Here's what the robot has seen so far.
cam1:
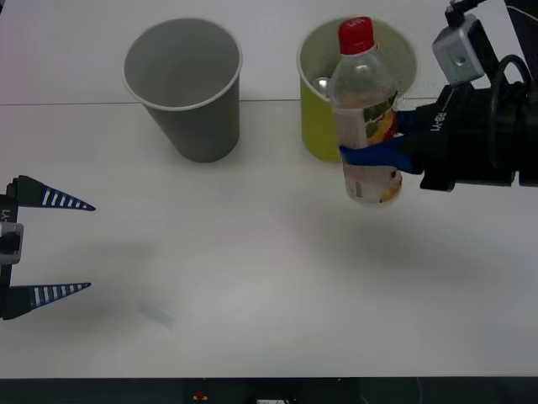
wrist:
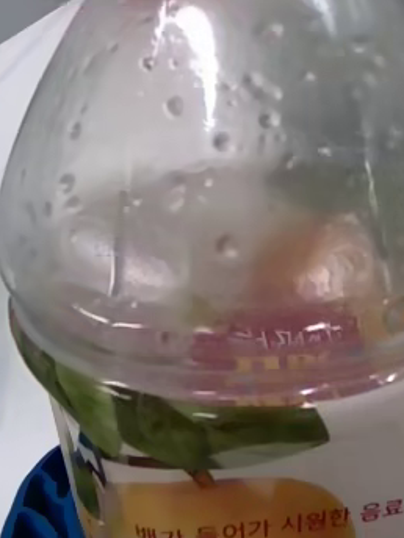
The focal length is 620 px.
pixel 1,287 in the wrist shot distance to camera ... 62.4cm
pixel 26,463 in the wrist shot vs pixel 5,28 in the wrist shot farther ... Pixel 5,28 in the wrist shot
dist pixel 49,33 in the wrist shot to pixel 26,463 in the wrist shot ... 60.6cm
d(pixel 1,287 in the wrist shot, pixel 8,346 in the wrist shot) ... 7.4cm
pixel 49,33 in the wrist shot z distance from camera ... 86.4cm
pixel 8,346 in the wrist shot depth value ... 57.7cm
